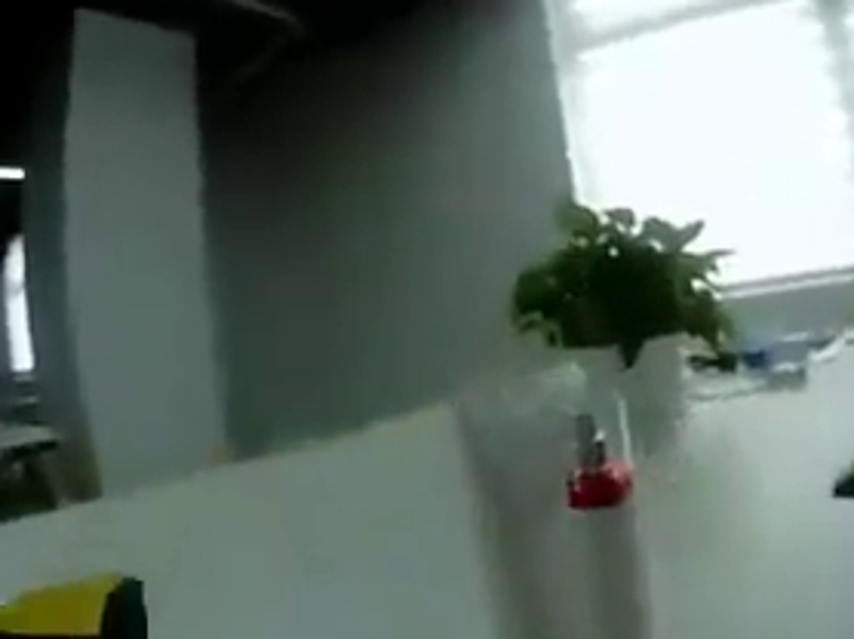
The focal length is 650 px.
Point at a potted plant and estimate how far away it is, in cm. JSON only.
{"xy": [622, 293], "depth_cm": 100.2}
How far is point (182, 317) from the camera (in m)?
2.692
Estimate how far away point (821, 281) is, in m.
2.169
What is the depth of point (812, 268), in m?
2.205
